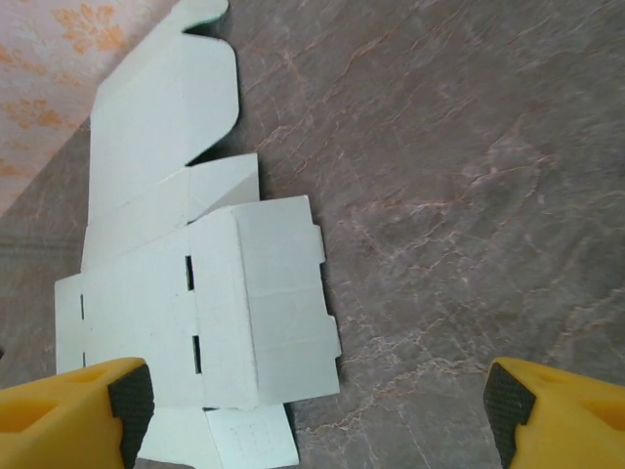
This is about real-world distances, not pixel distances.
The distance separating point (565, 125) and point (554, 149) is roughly 9 millimeters.
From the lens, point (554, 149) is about 135 millimeters away.
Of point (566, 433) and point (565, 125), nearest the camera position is point (566, 433).
